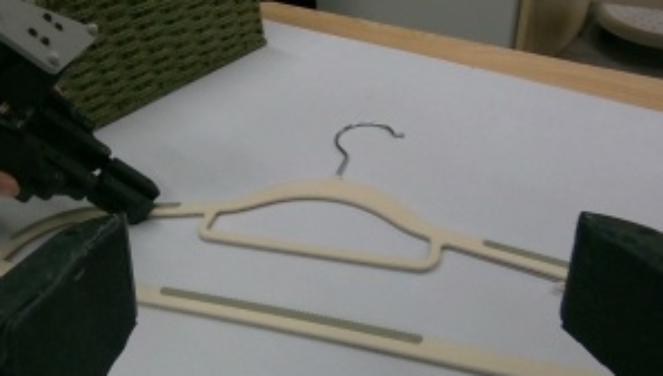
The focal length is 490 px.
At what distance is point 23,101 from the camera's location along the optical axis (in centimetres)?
27.4

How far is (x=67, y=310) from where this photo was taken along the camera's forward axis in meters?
0.068

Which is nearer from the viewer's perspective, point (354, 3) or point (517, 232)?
point (517, 232)

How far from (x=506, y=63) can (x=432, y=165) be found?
0.722 ft

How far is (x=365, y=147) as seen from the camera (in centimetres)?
37.5

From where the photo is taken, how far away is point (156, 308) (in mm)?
268

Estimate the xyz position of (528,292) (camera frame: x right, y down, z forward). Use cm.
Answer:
(10.3, 5.5, 25.8)

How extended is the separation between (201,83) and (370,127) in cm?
20.0

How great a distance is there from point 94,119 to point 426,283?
33.2cm

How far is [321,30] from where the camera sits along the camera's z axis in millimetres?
617

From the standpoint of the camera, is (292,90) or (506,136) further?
(292,90)

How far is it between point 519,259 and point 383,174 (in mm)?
111

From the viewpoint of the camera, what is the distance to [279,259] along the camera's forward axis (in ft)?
0.955

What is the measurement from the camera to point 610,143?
0.352 meters

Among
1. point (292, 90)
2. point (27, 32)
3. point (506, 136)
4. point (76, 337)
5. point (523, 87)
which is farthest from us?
point (292, 90)

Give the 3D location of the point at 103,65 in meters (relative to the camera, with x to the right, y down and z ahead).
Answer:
(-0.202, -0.108, 0.419)

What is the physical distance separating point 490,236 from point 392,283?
0.069 m

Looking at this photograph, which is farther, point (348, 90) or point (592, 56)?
point (592, 56)

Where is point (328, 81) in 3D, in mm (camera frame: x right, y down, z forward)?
(-4, -102, 469)

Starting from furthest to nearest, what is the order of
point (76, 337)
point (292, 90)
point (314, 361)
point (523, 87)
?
1. point (292, 90)
2. point (523, 87)
3. point (314, 361)
4. point (76, 337)

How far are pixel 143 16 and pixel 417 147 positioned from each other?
272 millimetres

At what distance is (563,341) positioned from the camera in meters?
0.234

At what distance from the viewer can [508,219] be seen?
302 mm
